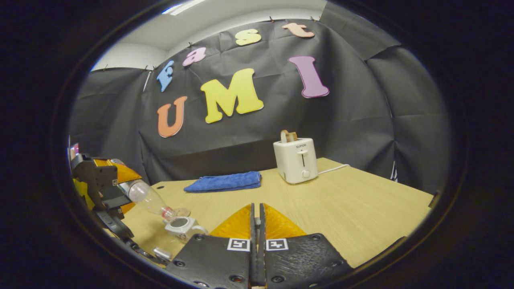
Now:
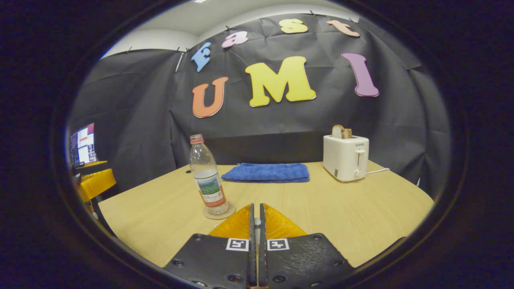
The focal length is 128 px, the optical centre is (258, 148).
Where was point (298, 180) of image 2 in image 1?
[249, 186]
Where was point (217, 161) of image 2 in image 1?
[184, 176]
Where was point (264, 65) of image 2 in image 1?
[217, 81]
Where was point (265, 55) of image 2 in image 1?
[218, 71]
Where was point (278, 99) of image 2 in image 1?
[229, 113]
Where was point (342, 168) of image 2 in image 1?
[288, 171]
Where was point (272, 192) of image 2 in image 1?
[224, 199]
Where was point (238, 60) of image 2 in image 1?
[195, 78]
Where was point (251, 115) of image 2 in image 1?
[208, 131]
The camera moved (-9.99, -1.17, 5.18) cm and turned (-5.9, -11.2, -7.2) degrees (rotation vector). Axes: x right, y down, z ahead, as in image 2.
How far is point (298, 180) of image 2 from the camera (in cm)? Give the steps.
Match in image 1: (249, 186)
Lens distortion: too large to triangulate
Depth by eye ≈ 42.9 cm
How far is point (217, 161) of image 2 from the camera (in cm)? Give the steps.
Match in image 1: (184, 176)
Lens distortion: too large to triangulate
Depth by eye ≈ 80.3 cm
